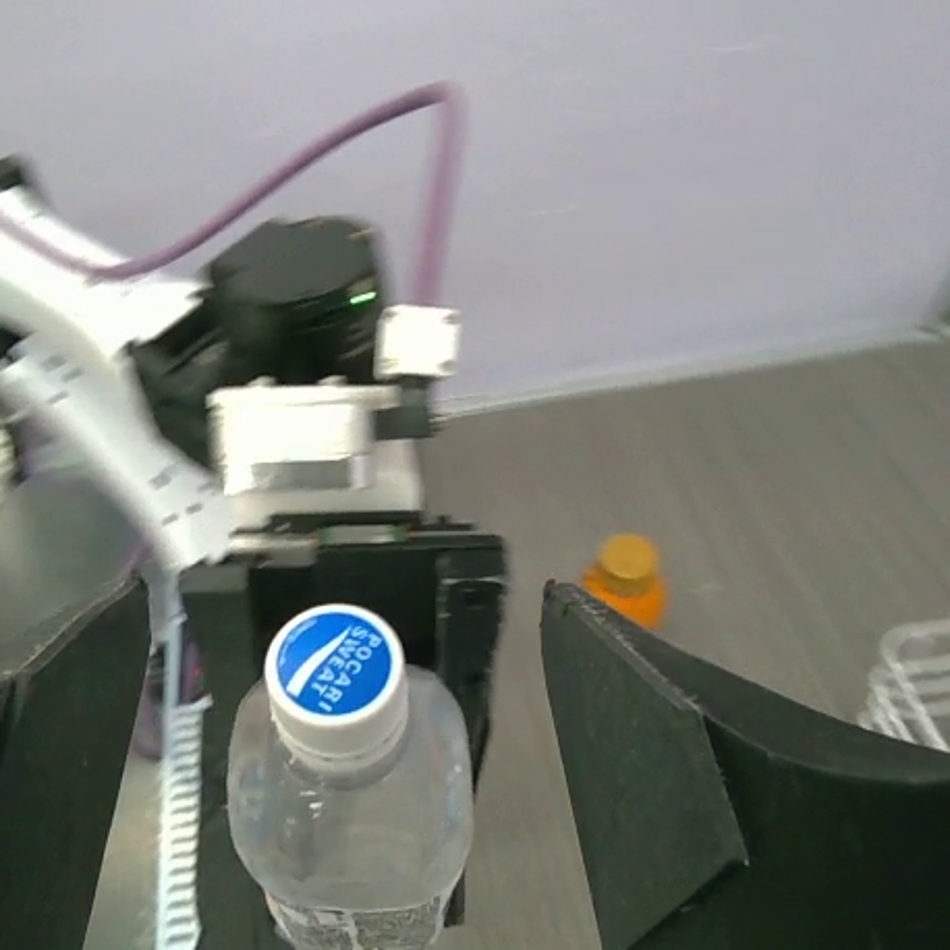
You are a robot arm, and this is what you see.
Which is farther out, the white cap @ 337,683 or the orange bottle @ 623,579?
Answer: orange bottle
What's the length of the vector from the orange bottle @ 623,579 to the white cap @ 337,683? (Unit: centimetres) Leave out the unit.
Answer: 43.3
How much is the width of the white cap @ 337,683? (Unit: centimetres) Leave out the unit.
Answer: 2.8
